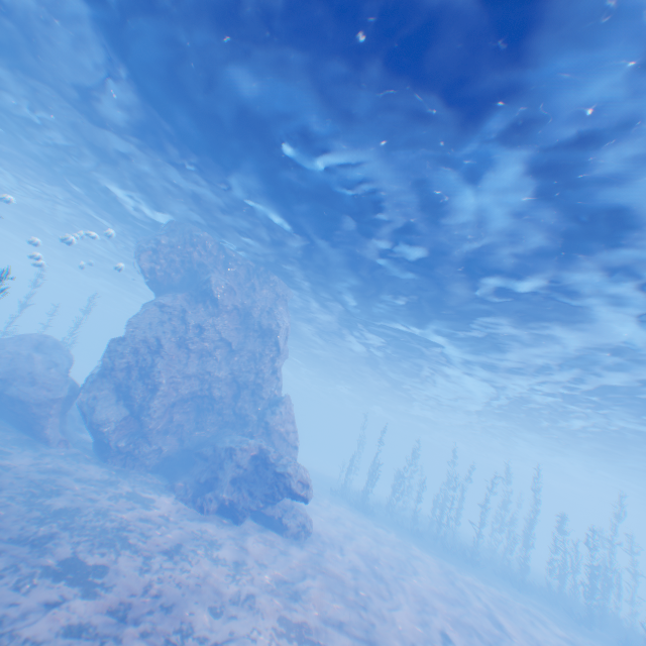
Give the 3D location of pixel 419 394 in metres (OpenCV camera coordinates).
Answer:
(11.24, 8.30, 37.66)

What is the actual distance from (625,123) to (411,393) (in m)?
34.6

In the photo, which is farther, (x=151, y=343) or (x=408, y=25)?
(x=151, y=343)

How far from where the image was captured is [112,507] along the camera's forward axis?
10.6m

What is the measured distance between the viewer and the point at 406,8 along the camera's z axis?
21.2ft

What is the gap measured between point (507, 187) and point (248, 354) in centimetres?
1465

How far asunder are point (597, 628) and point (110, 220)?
41845 mm

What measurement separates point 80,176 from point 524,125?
72.9 ft

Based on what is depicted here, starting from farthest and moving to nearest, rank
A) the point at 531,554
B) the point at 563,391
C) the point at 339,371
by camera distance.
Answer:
the point at 531,554, the point at 339,371, the point at 563,391

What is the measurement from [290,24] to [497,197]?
709 centimetres

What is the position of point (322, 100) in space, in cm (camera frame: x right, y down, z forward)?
(-1, -614, 891)

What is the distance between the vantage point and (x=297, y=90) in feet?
29.2

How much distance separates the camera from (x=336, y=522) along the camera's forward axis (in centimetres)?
2027

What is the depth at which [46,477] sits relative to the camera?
10.8 metres

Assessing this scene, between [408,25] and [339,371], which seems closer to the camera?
[408,25]

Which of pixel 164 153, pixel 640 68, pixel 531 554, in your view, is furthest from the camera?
pixel 531 554

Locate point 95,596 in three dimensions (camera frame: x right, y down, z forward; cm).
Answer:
(-469, 563, 666)

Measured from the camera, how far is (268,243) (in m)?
17.7

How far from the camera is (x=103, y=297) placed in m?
63.7

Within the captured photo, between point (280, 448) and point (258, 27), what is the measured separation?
1772cm

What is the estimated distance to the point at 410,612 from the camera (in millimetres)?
11805

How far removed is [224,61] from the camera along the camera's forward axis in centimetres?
892

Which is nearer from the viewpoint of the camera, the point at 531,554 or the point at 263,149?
the point at 263,149
